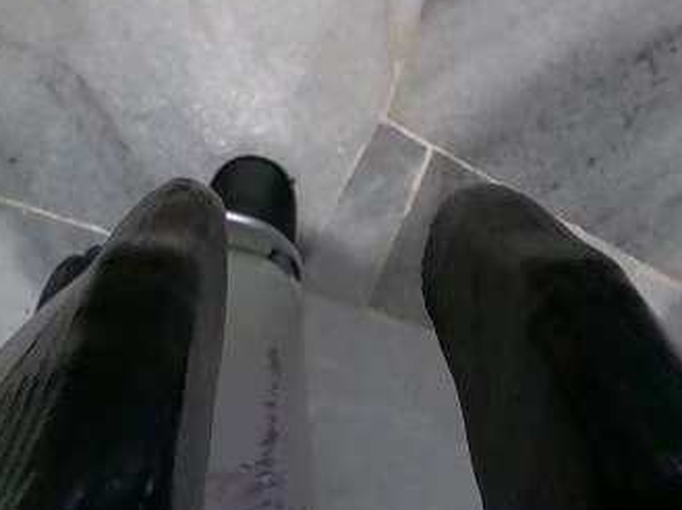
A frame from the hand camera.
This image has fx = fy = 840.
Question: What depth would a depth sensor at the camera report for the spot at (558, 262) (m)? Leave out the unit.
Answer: 0.076

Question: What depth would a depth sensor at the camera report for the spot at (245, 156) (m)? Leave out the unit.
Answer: 0.631

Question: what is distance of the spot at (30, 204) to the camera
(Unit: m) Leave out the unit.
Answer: 0.629

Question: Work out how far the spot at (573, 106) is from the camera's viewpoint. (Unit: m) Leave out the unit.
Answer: 0.653

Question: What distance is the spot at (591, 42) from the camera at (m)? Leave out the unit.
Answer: 0.646

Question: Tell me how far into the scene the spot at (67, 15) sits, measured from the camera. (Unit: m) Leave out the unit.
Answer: 0.612

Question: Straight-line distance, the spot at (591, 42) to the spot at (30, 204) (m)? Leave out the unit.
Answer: 0.449

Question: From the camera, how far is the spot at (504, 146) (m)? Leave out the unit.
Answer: 0.652

